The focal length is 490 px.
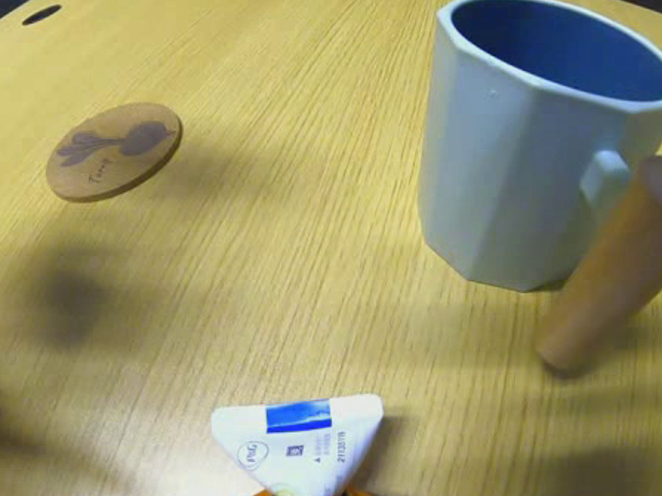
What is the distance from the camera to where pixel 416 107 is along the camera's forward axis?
10.29 inches

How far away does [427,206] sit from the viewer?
0.186 m

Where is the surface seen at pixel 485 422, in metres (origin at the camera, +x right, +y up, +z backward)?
(0.057, -0.070, -0.154)

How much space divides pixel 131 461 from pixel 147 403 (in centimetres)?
2.7

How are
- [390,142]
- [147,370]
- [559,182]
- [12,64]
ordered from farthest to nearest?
[12,64], [390,142], [147,370], [559,182]

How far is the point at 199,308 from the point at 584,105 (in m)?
0.163

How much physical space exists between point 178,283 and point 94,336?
4.6 centimetres

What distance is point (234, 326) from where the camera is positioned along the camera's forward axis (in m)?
0.184

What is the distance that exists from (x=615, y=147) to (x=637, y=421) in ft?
0.400

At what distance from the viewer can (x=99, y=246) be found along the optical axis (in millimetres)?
215

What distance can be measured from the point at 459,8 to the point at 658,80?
0.224ft

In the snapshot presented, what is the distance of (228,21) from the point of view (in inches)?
13.87

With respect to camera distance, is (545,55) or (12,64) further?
(12,64)

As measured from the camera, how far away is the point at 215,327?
0.184 meters

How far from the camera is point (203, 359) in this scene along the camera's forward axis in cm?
17.6

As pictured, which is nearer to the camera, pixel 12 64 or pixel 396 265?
pixel 396 265

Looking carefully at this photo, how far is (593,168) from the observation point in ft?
0.379

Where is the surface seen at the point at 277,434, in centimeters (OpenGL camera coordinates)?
(-1.5, -6.2, -12.9)

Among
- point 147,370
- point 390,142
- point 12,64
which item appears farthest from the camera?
point 12,64

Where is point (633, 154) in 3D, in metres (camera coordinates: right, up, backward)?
(0.085, 0.033, -0.113)

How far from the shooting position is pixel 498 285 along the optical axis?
18.5 cm

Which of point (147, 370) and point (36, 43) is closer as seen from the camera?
point (147, 370)

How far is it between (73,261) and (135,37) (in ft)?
0.870
